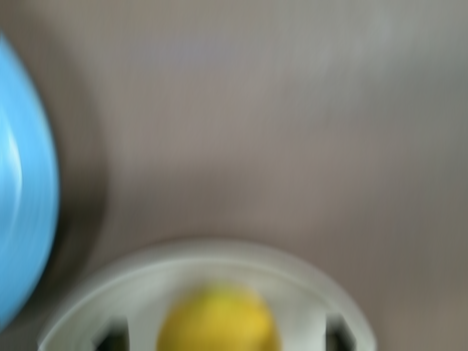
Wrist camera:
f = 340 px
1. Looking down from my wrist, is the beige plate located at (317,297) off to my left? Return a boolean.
false
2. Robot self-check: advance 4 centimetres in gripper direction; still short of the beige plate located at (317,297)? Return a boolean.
false
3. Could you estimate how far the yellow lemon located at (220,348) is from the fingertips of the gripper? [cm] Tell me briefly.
My estimate: 1.1 centimetres.
